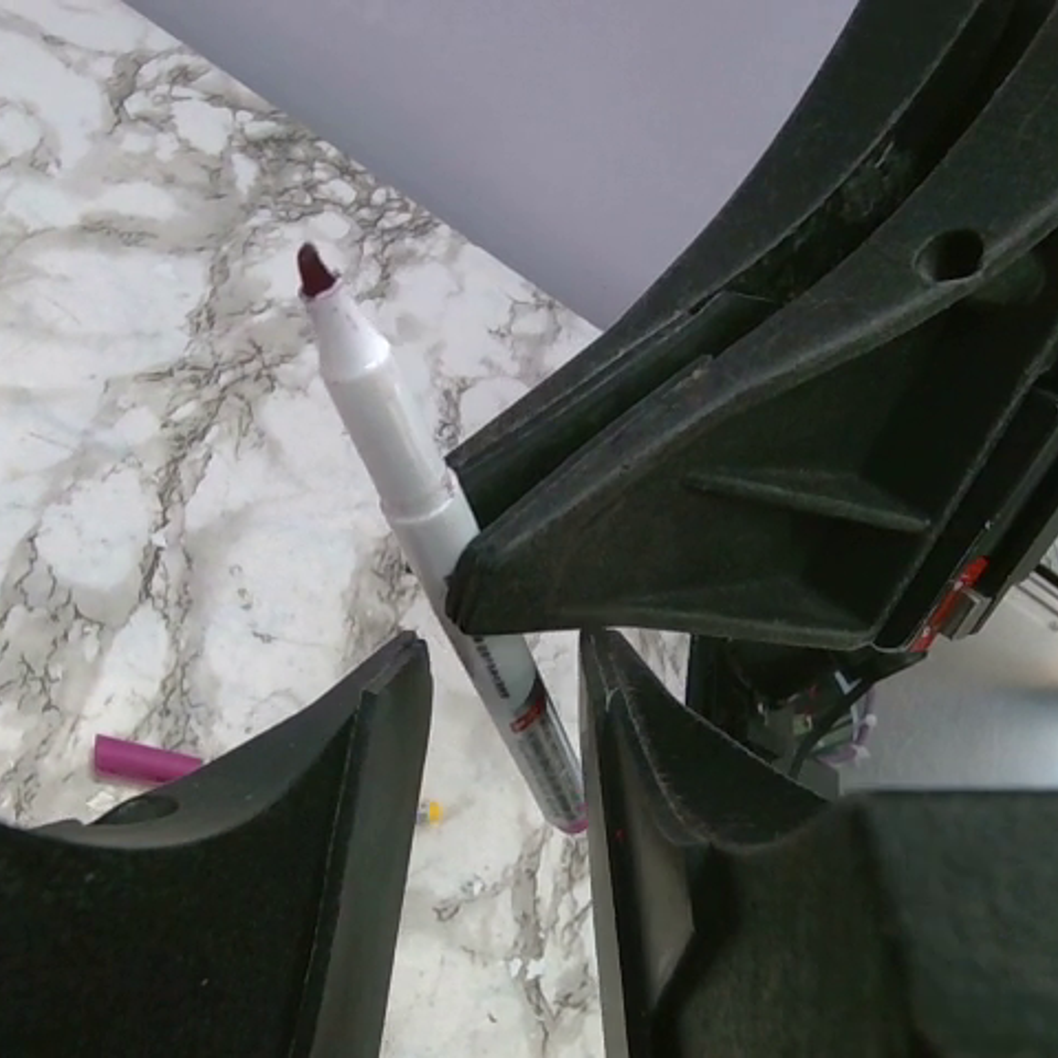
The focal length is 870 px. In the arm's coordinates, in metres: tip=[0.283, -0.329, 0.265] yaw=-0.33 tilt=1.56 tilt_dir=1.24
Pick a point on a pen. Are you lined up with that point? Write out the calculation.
Pen: pixel (430, 516)
Where the gripper would land if lowered vertically: (502, 647)
Error right in the image ≈ -0.031 m
Error up in the image ≈ -0.014 m, ignoring height (the point only appears above the landing spot because of the viewpoint)
Image right, in the arm's axes = (cos(yaw), sin(yaw)) = (cos(-0.33), sin(-0.33)) = (0.946, -0.324)
Image up, in the arm's axes = (-sin(yaw), cos(yaw)) = (0.324, 0.946)
Move = error right · image right + error up · image up = -0.031 · (0.946, -0.324) + (-0.014) · (0.324, 0.946) = (-0.034, -0.003) m
New position = tip + move = (0.283, -0.329) + (-0.034, -0.003) = (0.249, -0.332) m
Distance to move = √((-0.034)² + (-0.003)²) = 0.034 m
Lined up (within 0.02 m)? 0.034 ≥ 0.02, so no
